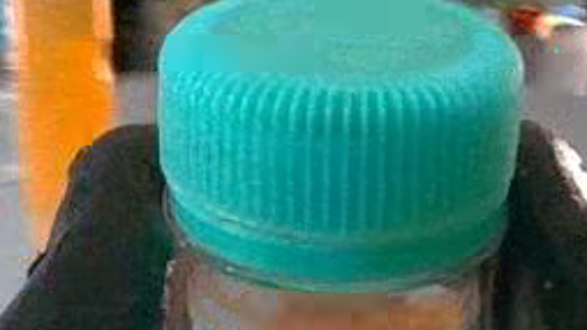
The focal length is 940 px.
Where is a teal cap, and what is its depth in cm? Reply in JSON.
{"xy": [340, 128], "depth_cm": 6.4}
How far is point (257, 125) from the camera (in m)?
0.066
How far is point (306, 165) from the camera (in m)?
0.065
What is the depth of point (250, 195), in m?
0.067
